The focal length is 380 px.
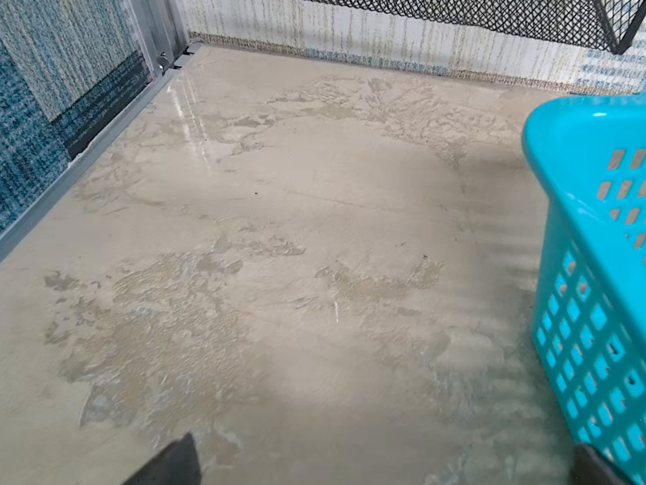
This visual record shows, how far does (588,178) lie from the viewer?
0.486 feet

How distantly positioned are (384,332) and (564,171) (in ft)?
0.362

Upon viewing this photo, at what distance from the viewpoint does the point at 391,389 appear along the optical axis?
0.173m

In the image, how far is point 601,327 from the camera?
116mm

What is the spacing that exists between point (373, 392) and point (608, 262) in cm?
11.2

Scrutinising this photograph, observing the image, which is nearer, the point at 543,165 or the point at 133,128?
the point at 543,165

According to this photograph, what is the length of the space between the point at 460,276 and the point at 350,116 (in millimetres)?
171

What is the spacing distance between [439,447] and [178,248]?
17.2 cm

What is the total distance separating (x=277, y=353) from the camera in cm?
19.0

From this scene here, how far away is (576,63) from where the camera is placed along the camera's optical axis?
1.187 ft

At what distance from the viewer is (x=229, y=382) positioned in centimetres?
18.3

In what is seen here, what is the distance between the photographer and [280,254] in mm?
229

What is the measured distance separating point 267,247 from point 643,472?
19.5cm

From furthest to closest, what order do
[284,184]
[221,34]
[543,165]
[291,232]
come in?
[221,34] → [284,184] → [291,232] → [543,165]

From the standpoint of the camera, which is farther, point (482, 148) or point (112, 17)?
point (112, 17)

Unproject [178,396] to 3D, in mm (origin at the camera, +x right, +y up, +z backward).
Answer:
(-62, -63, -181)

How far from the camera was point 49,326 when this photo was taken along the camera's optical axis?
0.209 meters

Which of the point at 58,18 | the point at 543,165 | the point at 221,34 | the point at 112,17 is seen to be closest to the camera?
the point at 543,165

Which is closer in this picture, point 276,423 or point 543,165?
point 543,165

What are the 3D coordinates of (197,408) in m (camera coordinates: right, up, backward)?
(-0.053, -0.068, -0.177)

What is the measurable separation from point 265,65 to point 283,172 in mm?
156

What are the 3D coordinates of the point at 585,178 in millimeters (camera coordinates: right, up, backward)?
(112, 26, -148)

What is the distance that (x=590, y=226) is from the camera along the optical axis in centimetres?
10.5
